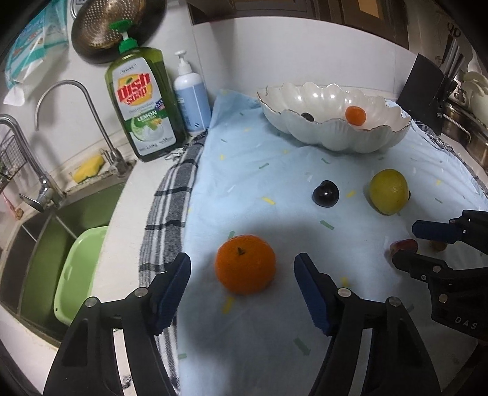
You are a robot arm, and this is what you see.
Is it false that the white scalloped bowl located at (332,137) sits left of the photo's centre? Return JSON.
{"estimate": "yes"}

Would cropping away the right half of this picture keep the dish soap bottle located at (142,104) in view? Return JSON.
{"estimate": "yes"}

